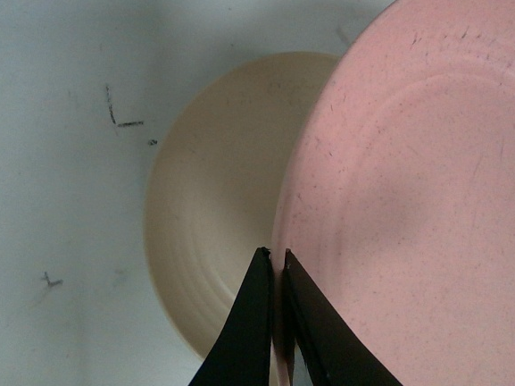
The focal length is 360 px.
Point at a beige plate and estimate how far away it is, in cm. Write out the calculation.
Position in the image: (220, 163)
Edges: (170, 317), (266, 57)
Size in the image = √((266 − 170)² + (317 − 57)²) = 277 px
Actual size ≈ 16.4 cm
Distance from the camera = focal length × actual size / size in the image = 360 × 16.4 / 277 = 21.3 cm
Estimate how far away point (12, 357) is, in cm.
20.1
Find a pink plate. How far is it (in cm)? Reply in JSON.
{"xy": [397, 215], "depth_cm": 13.6}
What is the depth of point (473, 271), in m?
0.145
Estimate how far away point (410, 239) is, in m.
0.137
